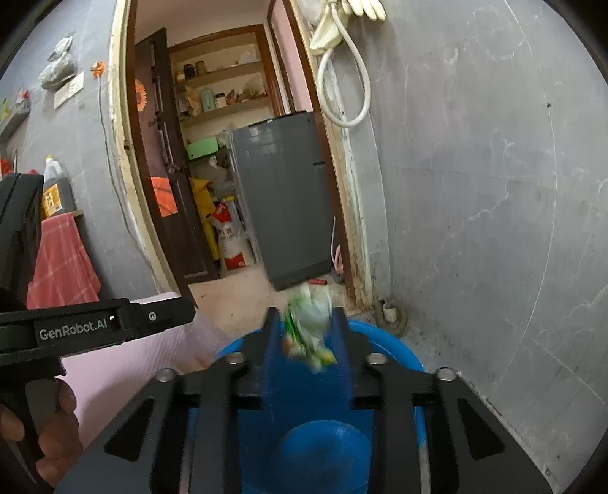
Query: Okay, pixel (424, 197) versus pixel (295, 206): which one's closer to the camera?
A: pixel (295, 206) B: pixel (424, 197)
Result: B
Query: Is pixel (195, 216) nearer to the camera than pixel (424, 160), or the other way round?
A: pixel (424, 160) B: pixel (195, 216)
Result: A
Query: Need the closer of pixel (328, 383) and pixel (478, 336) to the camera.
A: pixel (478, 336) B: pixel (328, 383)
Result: B
